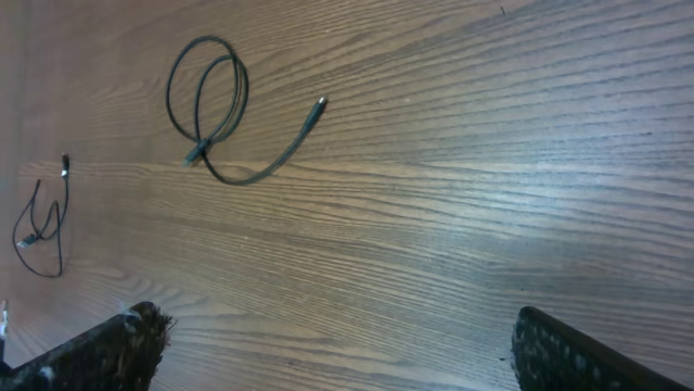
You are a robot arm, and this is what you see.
Point column 467, row 267 — depth? Tell me briefly. 26.6 cm.
What's the depth of point column 618, row 312 in this frame? Tell me briefly. It's 21.8 cm away.
what is distance between point column 195, row 120 and point column 618, row 312
Tell me briefly. I get 45.7 cm.
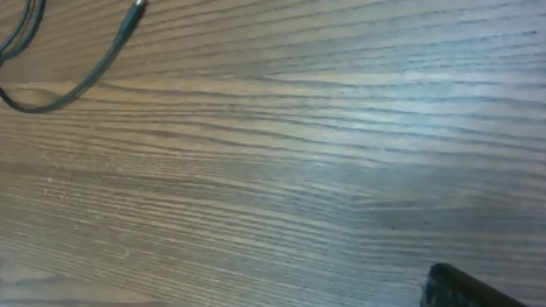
Point column 470, row 118 — depth? Tell me briefly. 25.3 cm.
What's the depth of point column 531, row 163 in this frame? Tell me briefly. It's 24.5 cm away.
what is distance between point column 516, row 97 and point column 18, row 36
Tell me briefly. I get 38.3 cm.
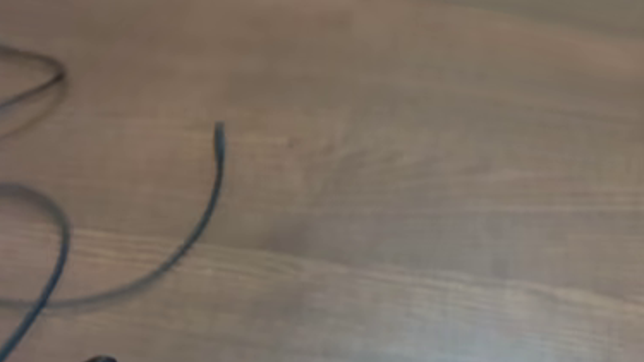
Point column 316, row 307 — depth? Tell me briefly. 41.3 cm.
What's the depth of point column 541, row 227 in this frame? Tell me briefly. It's 45.9 cm away.
what is distance between point column 85, row 88 and point column 316, row 307
Tell me briefly. I get 30.9 cm.
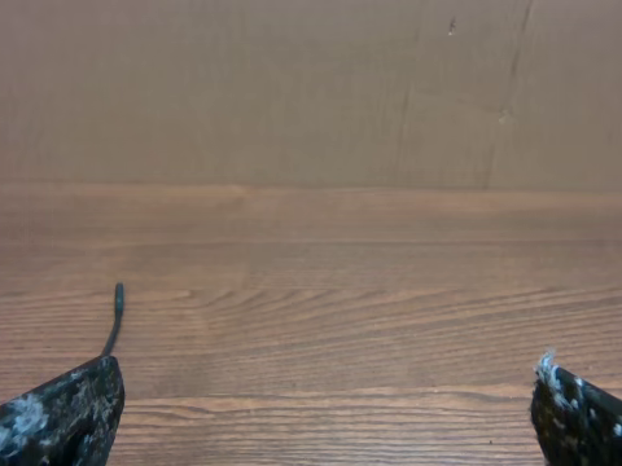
Point column 428, row 233 — depth? Tell me briefly. 51.3 cm.
What's the depth of point column 406, row 313 in this frame? Tell me briefly. It's 37.9 cm away.
what is distance between point column 38, row 141 and point column 406, row 313
Tell me briefly. I get 53.4 cm.
